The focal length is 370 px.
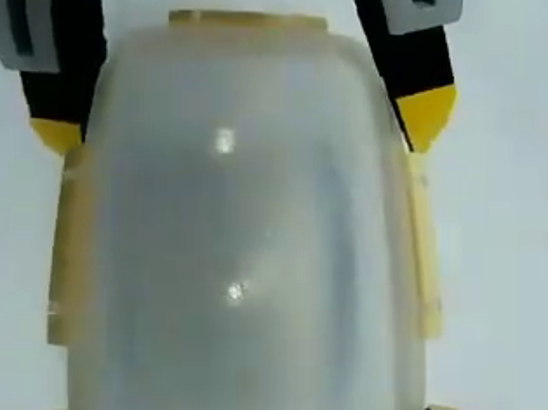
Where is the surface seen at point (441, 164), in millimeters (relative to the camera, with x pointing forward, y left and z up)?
(211, -103, 27)

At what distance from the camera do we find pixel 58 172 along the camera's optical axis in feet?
0.577

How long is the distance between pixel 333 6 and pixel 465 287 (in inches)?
8.30

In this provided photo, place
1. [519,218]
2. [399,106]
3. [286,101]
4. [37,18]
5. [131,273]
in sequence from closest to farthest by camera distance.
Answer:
[37,18], [399,106], [131,273], [286,101], [519,218]

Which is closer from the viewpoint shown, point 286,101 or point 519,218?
point 286,101

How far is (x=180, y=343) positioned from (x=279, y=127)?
9.5 centimetres

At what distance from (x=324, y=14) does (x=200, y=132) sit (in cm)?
15.5

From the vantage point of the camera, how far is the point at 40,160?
0.177 m

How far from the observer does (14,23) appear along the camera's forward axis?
6.8 centimetres

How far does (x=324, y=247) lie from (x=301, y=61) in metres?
0.085

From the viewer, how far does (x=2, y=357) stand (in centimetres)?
14.0

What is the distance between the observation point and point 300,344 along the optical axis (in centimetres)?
12.8

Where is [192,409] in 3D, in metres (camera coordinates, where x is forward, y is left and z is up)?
(0.117, 0.029, -0.074)

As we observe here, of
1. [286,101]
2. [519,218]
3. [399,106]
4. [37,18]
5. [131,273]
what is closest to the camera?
[37,18]

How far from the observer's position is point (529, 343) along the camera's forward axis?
184 mm

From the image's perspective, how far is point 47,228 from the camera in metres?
0.166

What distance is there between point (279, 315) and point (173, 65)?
0.375 ft

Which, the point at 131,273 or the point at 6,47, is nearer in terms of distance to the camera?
the point at 6,47

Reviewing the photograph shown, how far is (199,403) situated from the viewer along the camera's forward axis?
11.8 cm

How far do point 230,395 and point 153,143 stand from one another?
0.102 meters

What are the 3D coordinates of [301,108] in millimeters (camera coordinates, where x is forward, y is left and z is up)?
(158, -12, 42)

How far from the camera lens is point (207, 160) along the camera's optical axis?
14.7 cm
